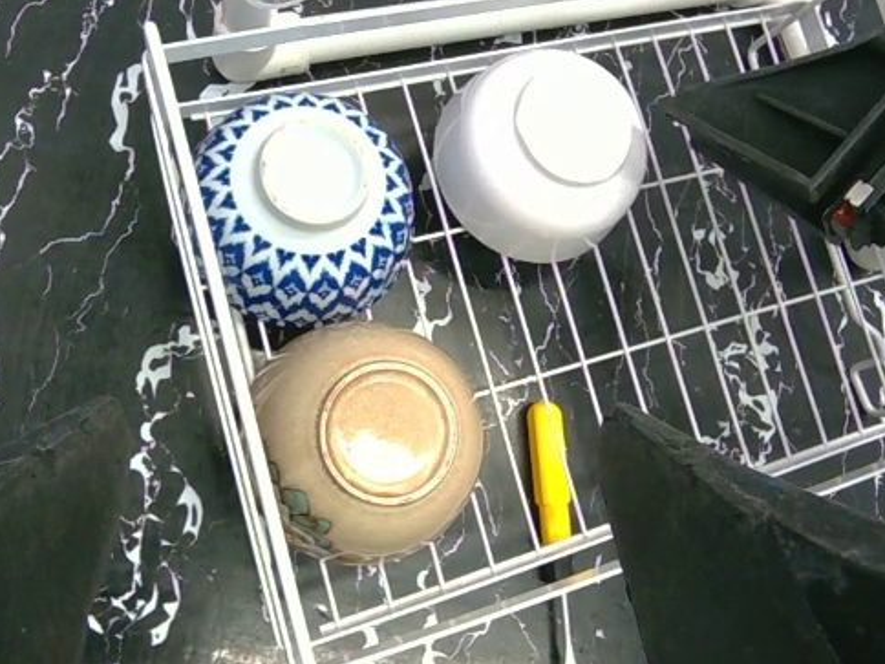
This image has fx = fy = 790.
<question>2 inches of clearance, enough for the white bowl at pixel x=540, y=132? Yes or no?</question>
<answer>no</answer>
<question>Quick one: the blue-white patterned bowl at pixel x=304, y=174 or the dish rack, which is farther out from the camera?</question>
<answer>the dish rack</answer>
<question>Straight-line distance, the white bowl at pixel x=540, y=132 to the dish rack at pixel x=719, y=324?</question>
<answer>7.9 inches</answer>
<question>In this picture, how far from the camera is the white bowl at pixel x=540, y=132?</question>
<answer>14.5 inches</answer>
